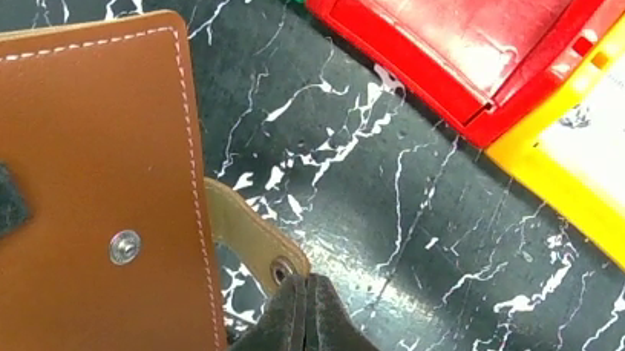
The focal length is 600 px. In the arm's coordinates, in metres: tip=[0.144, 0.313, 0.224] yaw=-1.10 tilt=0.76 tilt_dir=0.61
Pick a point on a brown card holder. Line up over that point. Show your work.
Brown card holder: at (86, 108)
Where the gripper would land: (354, 207)
Error right in the image ≈ -0.044 m
Error up in the image ≈ 0.044 m
Image right, in the arm's axes = (cos(yaw), sin(yaw)) = (cos(-1.10), sin(-1.10)) = (0.454, -0.891)
Image up, in the arm's axes = (-sin(yaw), cos(yaw)) = (0.891, 0.454)
Move = error right × image right + error up × image up = -0.044 × (0.454, -0.891) + 0.044 × (0.891, 0.454) = (0.019, 0.059) m
Goal = tip + move = (0.144, 0.313) + (0.019, 0.059) = (0.163, 0.372) m
Length of the move = √(0.019² + 0.059²) = 0.062 m
Lined up before moving (within 0.02 m)? 0.062 ≥ 0.02, so no
